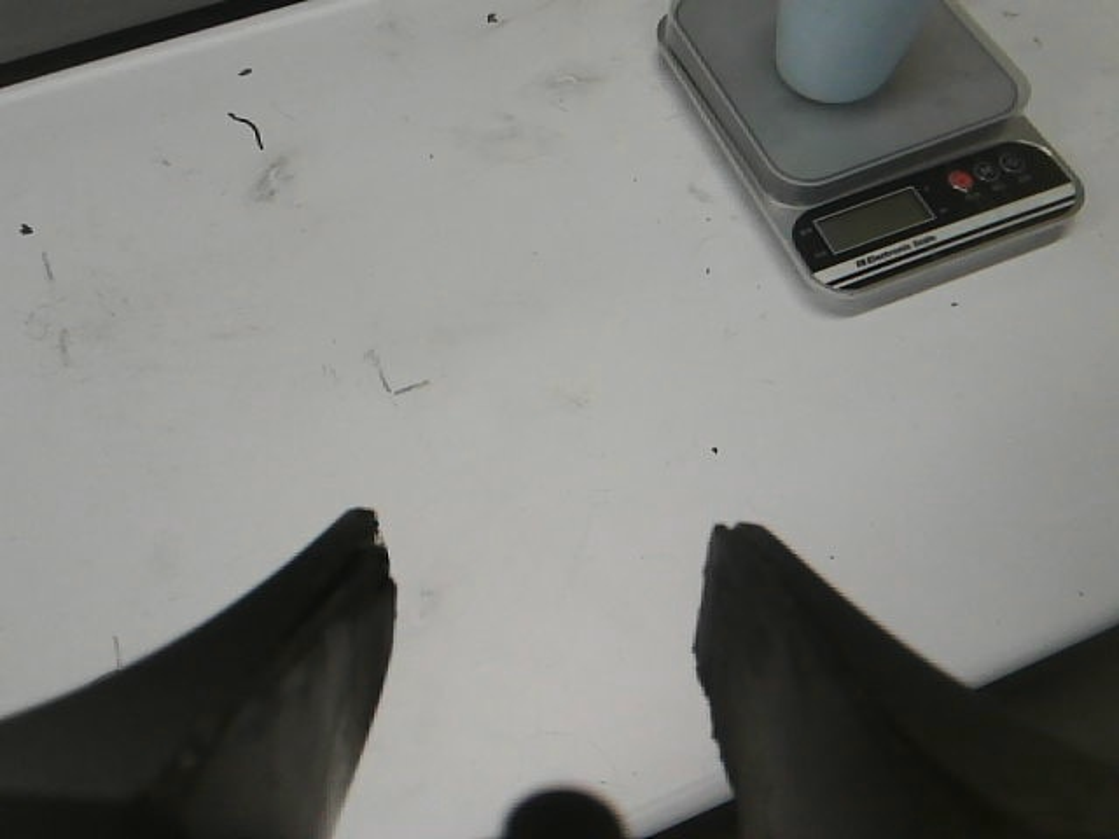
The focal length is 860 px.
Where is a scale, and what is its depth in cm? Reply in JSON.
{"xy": [892, 193], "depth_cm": 41.5}
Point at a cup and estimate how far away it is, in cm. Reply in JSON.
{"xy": [841, 48], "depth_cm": 38.5}
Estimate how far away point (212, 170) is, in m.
0.47
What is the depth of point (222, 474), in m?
0.38
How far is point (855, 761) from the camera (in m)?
0.08
